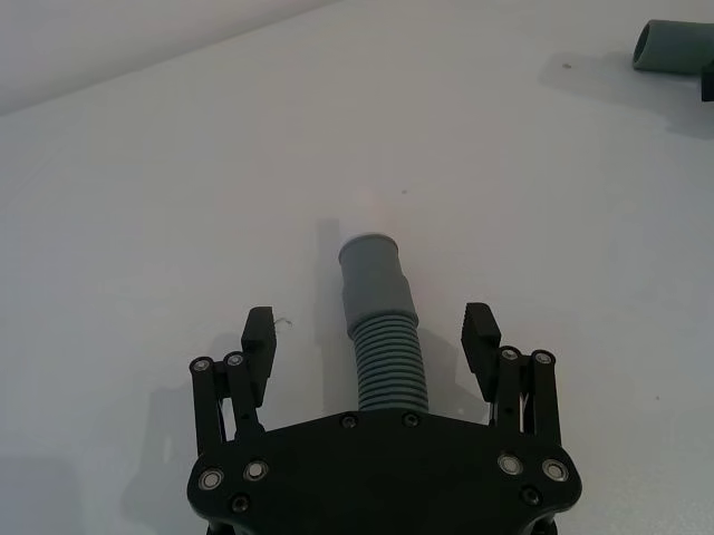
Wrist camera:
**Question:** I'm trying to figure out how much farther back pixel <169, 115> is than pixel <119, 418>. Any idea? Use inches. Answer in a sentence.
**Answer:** Pixel <169, 115> is 4.4 inches farther back.

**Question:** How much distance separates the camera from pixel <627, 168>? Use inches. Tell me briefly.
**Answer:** Looks like 9.3 inches.

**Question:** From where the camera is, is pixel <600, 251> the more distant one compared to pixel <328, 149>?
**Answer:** no

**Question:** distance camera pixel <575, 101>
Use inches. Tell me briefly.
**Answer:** Roughly 10.6 inches.

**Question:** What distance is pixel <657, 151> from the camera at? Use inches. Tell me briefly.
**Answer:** 9.8 inches from the camera.

